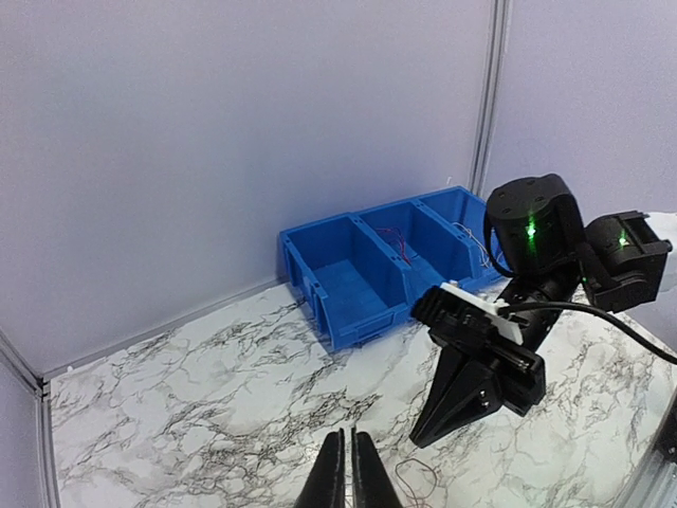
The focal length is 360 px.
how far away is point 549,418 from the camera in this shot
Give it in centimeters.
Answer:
46.5 cm
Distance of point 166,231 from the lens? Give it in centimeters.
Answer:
55.7 cm
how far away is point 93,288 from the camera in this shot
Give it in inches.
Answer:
20.6 in
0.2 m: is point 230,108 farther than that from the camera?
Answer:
yes
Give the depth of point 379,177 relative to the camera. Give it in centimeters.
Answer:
76.0 cm
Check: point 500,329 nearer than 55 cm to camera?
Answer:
yes
